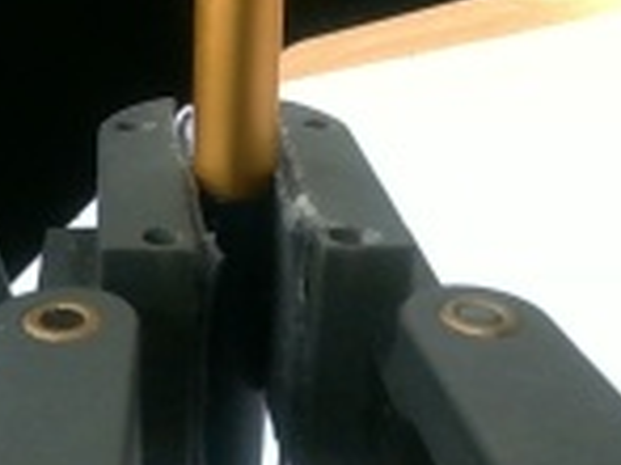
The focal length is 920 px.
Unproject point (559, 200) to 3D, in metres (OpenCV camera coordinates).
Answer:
(0.086, -0.012, 0.347)

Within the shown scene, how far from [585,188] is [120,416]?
1.003 feet

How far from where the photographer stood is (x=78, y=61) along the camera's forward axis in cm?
132.1

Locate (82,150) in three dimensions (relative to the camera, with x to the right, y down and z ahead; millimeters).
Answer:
(-339, -122, 1325)

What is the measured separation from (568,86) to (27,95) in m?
1.001

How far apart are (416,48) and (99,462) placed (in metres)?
0.535

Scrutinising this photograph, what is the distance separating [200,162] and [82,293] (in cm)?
2.8

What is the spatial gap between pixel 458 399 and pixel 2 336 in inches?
1.34

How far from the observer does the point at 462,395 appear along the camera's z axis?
68 millimetres

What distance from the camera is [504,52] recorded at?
0.461 meters

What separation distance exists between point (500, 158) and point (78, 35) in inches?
41.56

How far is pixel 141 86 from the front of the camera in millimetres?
1404

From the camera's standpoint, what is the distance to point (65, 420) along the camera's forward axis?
2.37 inches

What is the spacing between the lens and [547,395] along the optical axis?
2.73 inches

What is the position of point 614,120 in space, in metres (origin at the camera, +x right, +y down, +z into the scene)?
(0.112, -0.043, 0.371)

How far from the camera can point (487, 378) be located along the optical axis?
0.231ft

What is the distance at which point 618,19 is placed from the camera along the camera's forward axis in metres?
0.433

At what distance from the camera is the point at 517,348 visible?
0.245ft
